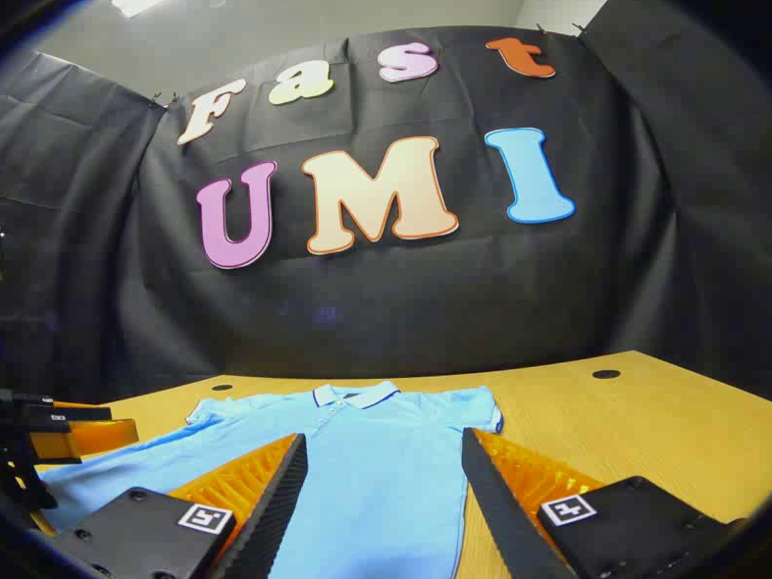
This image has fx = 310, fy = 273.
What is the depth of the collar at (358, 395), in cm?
60.1
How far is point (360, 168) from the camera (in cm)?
73.8
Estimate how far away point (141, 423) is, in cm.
38.7
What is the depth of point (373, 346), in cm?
74.4
